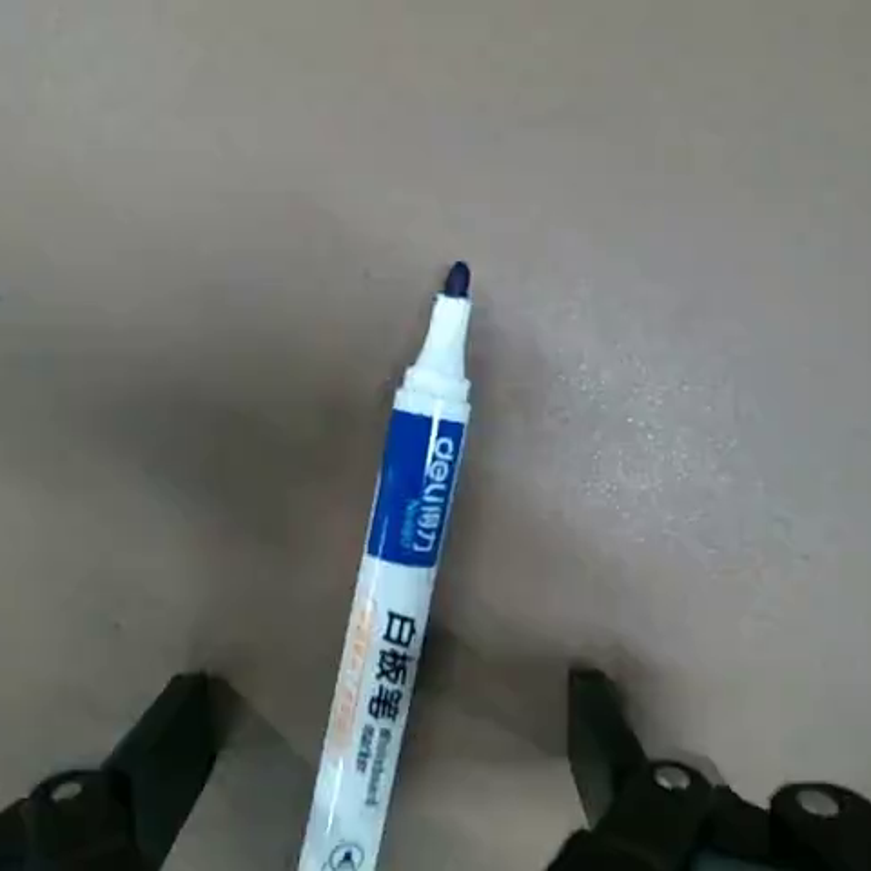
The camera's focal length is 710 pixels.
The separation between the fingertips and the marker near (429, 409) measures 65 mm.
